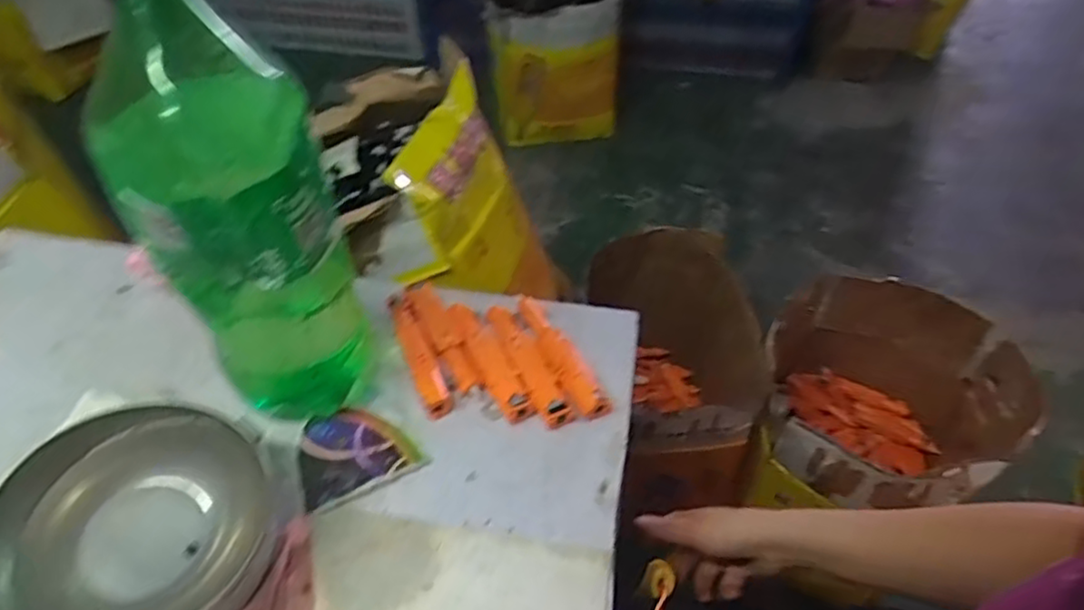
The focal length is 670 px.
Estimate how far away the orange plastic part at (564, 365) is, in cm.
52.8
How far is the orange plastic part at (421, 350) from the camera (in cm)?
52.5
